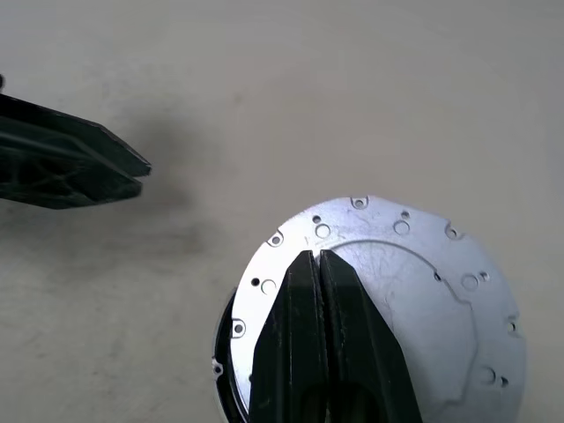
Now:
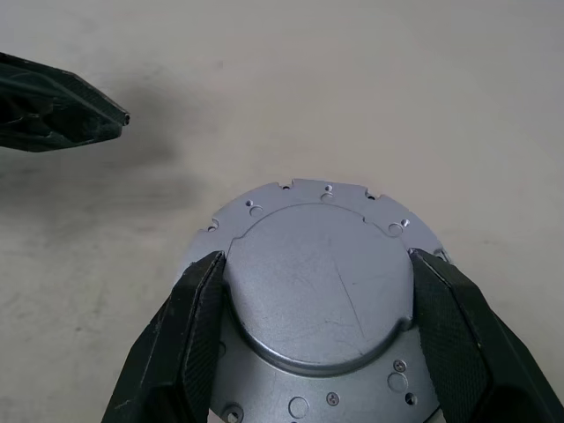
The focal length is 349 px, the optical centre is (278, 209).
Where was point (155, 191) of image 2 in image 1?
[170, 233]
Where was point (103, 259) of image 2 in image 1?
[120, 301]
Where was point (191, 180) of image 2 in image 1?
[205, 222]
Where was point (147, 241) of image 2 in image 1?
[163, 285]
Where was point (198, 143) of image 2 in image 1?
[211, 184]
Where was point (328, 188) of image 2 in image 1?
moved
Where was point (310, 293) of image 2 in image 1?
hidden
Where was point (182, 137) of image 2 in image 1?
[196, 178]
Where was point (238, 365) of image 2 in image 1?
out of view
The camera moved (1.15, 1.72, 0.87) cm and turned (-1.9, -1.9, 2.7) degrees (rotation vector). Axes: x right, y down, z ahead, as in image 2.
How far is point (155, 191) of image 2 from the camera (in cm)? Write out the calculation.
Match in image 1: (170, 233)
Lens distortion: small
Corrected for the turn = (170, 233) rotated by (1.9, 1.9, -2.7) degrees = (184, 226)
Parallax in y = 226 − 191 = 35 px
Pixels from centre = 226 − 209 = 17 px
Depth = (focal length × move down − pixels from centre × move ahead) ÷ parallax = (349 × 1.72 − 17 × 0.87) ÷ 35 = (600.28 − 14.79) ÷ 35 = 585.49 ÷ 35 = 16.7 cm
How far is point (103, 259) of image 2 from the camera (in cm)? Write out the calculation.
Match in image 1: (120, 301)
Lens distortion: small
Corrected for the turn = (120, 301) rotated by (1.9, 1.9, -2.7) degrees = (139, 294)
Parallax in x = 139 − 103 = 36 px
Pixels from centre = 139 − 278 = -139 px
Depth = (focal length × move right − pixels from centre × move ahead) ÷ parallax = (349 × 1.15 − (-139) × 0.87) ÷ 36 = (401.35 − (-120.93)) ÷ 36 = 522.28 ÷ 36 = 14.5 cm
